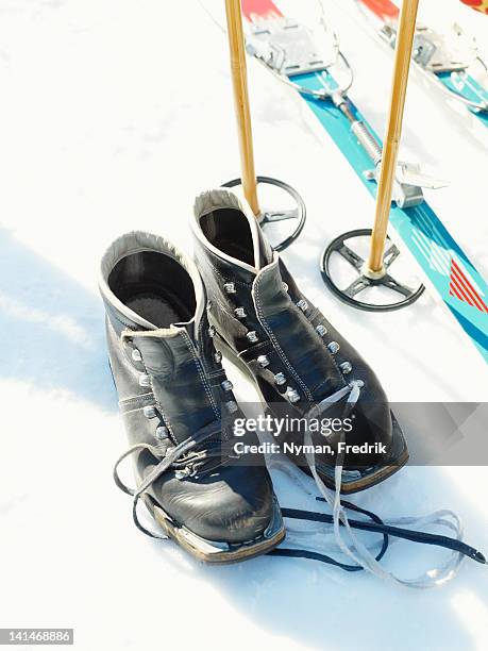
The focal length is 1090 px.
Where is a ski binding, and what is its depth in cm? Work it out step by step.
Pixel: (285, 47)
Endpoints: (252, 31), (326, 67)
Size in pixels = √((326 − 252)² + (67 − 31)²) = 82 px
Actual size ≈ 10.0 cm
Distance from the camera = focal length × actual size ÷ size in pixels = 1090 × 10.0 ÷ 82 = 132.9 cm
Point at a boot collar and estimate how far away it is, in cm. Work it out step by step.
Pixel: (157, 247)
Endpoints: (114, 241), (197, 336)
Size in pixels = √((197 − 114)² + (336 − 241)²) = 126 px
Actual size ≈ 10.9 cm
Distance from the camera = focal length × actual size ÷ size in pixels = 1090 × 10.9 ÷ 126 = 94.3 cm
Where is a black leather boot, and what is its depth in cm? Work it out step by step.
Pixel: (180, 407)
Endpoints: (125, 235), (228, 561)
Size in pixels = √((228 − 125)² + (561 − 235)²) = 342 px
Actual size ≈ 28.4 cm
Distance from the camera = focal length × actual size ÷ size in pixels = 1090 × 28.4 ÷ 342 = 90.5 cm
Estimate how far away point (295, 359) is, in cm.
93.0
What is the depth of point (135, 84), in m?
1.355
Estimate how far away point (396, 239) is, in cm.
110.1
